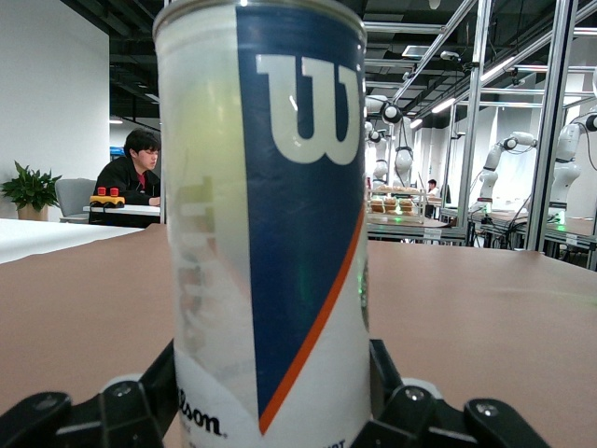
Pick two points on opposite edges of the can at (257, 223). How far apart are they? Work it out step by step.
True size ≈ 6.5 cm
Opposite edges: (167, 225), (364, 222)
Apparent size = √((364 - 167)² + (225 - 222)²) = 197 px
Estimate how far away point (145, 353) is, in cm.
33.3
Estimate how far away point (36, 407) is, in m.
0.099
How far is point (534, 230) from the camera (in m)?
1.093
